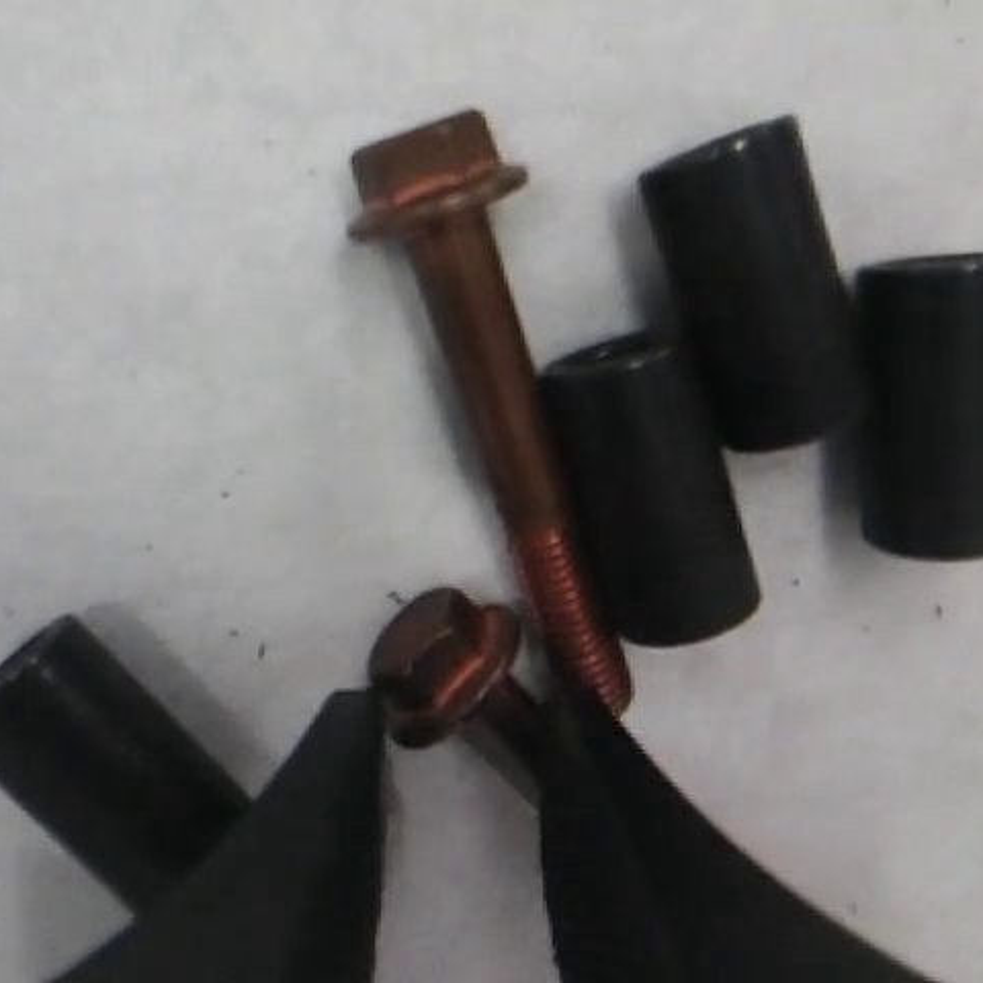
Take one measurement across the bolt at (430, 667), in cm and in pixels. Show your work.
Actual size ≈ 1.8 cm
Edge pixels: (370, 657), (520, 684)
Size in pixels = √((520 − 370)² + (684 − 657)²) = 152 px
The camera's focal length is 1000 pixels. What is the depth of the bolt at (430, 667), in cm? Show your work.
Depth = focal length × actual size ÷ size in pixels = 1000 × 1.8 ÷ 152 = 11.8 cm
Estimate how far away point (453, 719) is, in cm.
11.0
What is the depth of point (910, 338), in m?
0.10
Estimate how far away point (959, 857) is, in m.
0.14
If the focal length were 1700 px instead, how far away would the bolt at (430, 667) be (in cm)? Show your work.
Depth = focal length × actual size ÷ size in pixels = 1700 × 1.8 ÷ 152 = 20.1 cm
